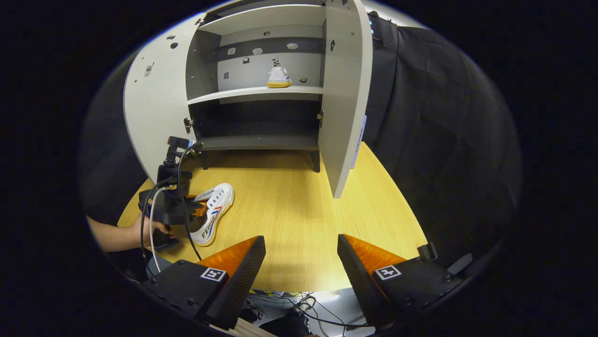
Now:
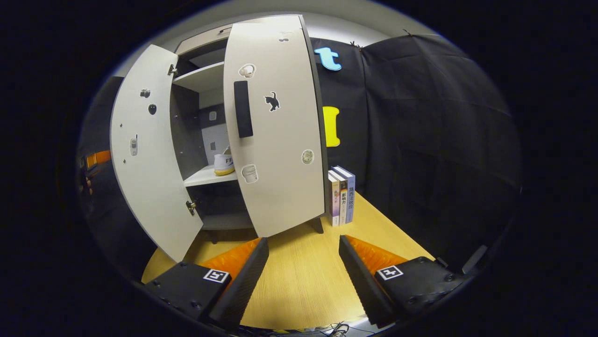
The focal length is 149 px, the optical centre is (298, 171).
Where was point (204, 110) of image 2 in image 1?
[224, 47]
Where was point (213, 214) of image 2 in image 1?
[210, 136]
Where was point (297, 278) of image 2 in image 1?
[276, 214]
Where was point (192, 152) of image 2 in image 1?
[204, 79]
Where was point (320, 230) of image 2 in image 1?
[317, 168]
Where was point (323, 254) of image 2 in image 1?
[312, 194]
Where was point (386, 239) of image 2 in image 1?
[383, 197]
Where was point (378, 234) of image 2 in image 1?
[377, 189]
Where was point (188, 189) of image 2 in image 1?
[190, 107]
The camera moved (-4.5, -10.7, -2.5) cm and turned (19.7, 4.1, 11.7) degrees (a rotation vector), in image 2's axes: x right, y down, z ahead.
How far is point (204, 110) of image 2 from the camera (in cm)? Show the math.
Same point in image 1: (224, 47)
Lens distortion: too large to triangulate
Depth ≈ 56.8 cm
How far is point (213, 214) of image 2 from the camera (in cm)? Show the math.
Same point in image 1: (210, 136)
Lens distortion: too large to triangulate
Depth ≈ 53.5 cm
